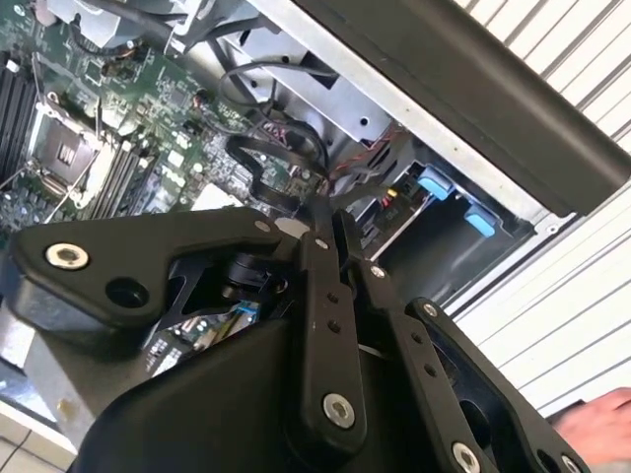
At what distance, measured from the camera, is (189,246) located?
8.9 centimetres

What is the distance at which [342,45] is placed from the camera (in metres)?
0.17

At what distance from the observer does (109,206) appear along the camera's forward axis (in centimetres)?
39.7

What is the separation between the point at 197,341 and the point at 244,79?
0.968ft

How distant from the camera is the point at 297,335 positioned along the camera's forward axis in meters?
0.08

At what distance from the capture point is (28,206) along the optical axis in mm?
426

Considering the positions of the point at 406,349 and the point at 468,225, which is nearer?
the point at 406,349

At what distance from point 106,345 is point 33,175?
0.44m

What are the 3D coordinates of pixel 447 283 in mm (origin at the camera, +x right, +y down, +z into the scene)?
(81, 29, 236)

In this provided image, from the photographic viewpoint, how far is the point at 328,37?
16.5 cm

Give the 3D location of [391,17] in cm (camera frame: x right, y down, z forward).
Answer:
(3.2, -8.8, 15.7)

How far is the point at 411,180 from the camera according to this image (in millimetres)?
204

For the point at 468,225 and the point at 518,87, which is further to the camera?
the point at 468,225

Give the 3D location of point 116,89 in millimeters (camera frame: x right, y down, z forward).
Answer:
(-179, -132, 351)

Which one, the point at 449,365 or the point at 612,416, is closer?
the point at 449,365

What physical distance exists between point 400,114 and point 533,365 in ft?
1.21

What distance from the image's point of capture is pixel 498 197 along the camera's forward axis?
0.595ft

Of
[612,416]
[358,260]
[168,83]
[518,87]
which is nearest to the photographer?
[358,260]

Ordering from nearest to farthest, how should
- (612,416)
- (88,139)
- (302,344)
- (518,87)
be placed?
(302,344)
(518,87)
(88,139)
(612,416)

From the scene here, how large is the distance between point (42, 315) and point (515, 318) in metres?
0.42

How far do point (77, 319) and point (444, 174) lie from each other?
173mm

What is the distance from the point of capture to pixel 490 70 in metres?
0.16

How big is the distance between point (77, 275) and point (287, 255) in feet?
0.19
